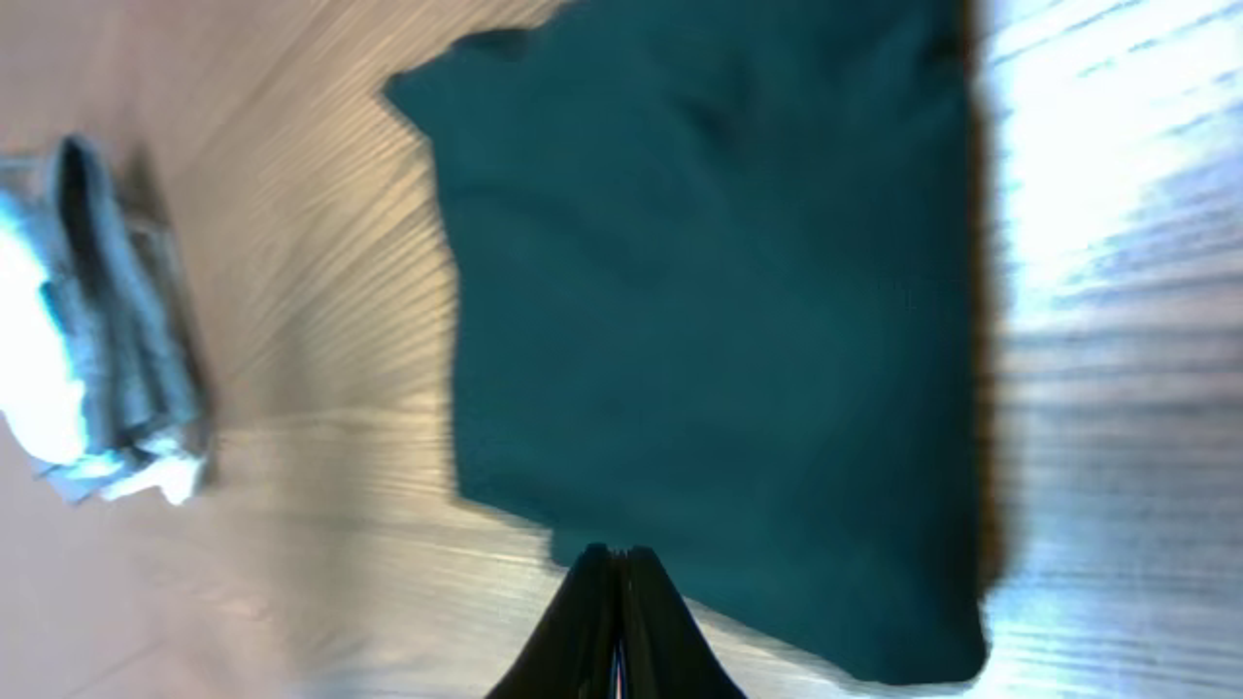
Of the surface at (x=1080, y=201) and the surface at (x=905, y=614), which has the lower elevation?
The surface at (x=1080, y=201).

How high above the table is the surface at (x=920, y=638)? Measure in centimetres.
Roughly 2.7 cm.

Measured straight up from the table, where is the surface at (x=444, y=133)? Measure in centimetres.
Roughly 1.8 cm.

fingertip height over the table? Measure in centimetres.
Roughly 12.4 cm.

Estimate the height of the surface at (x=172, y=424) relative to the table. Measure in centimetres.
Roughly 3.2 cm.

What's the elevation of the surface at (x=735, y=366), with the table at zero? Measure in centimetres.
Roughly 1.6 cm.

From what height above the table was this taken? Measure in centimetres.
Roughly 19.0 cm.

